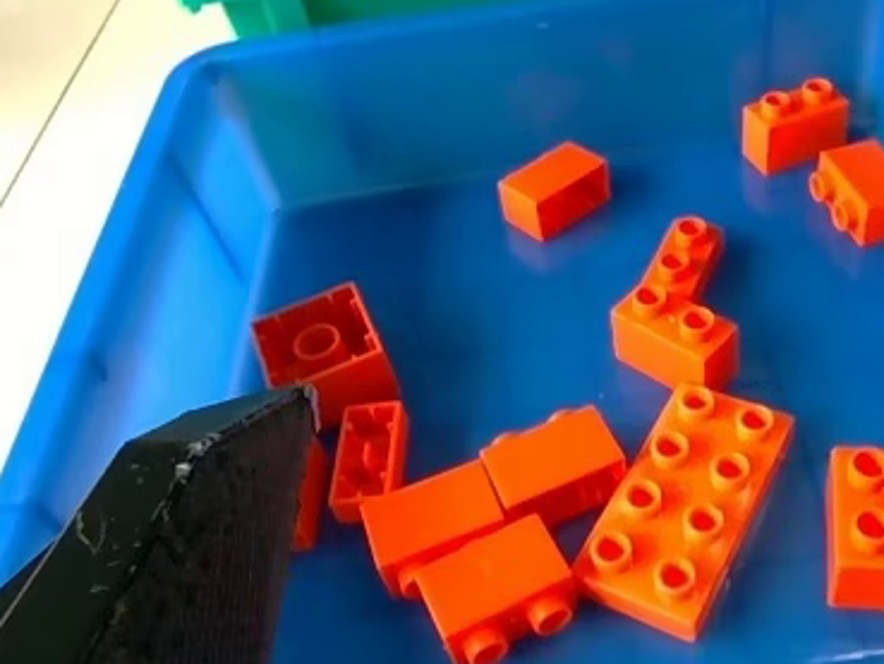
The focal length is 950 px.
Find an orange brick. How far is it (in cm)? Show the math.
Position in the image: (669, 533)
Edges: (627, 475), (745, 534)
Apparent span = √((745 - 627)² + (534 - 475)²) = 132 px
Physical span ≈ 2.9 cm
Depth = focal length · physical span / apparent span = 950 · 2.9 / 132 = 20.9 cm
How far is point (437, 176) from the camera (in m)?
0.319
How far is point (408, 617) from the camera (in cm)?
20.8
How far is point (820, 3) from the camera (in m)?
0.298
